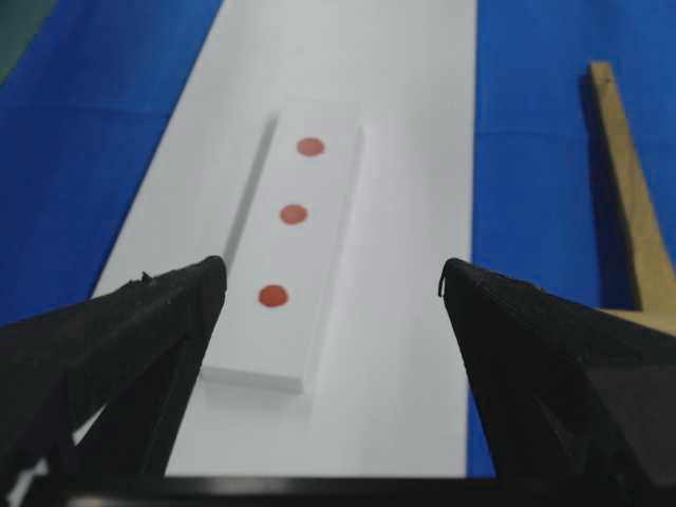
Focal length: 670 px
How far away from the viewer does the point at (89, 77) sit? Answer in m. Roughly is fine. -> Approx. 0.54 m
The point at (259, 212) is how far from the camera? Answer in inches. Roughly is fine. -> Approx. 16 in
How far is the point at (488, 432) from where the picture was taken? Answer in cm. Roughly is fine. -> Approx. 13 cm
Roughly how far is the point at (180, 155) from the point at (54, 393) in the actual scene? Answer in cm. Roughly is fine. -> Approx. 40 cm
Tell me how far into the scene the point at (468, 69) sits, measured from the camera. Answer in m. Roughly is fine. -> Approx. 0.53 m
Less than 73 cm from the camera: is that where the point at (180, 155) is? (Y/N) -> Y
